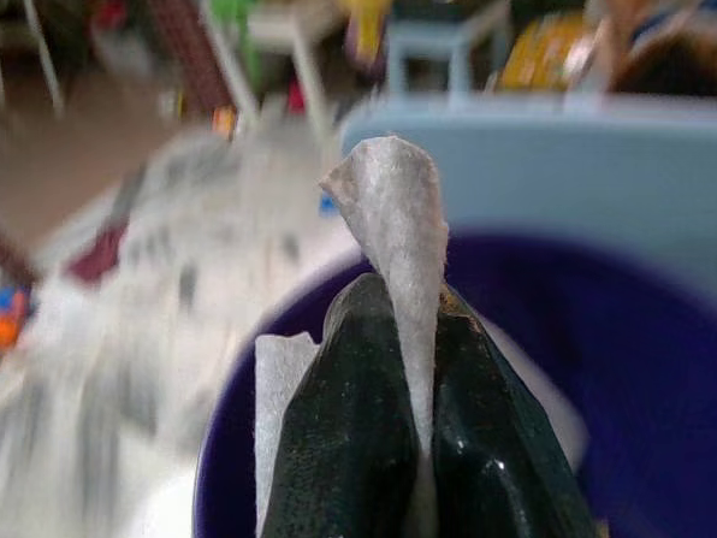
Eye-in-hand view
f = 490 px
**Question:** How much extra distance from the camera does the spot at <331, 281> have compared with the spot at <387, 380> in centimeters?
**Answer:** Approximately 23.7 centimeters.

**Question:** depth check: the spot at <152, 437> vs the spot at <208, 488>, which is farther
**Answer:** The spot at <152, 437>.

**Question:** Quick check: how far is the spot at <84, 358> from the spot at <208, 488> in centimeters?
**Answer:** Approximately 107.1 centimeters.

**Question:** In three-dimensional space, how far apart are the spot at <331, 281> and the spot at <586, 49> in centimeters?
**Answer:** Approximately 102.6 centimeters.

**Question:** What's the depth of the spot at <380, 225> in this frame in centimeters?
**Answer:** Approximately 7.5 centimeters.

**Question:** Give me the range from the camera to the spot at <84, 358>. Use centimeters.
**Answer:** Approximately 113.6 centimeters.

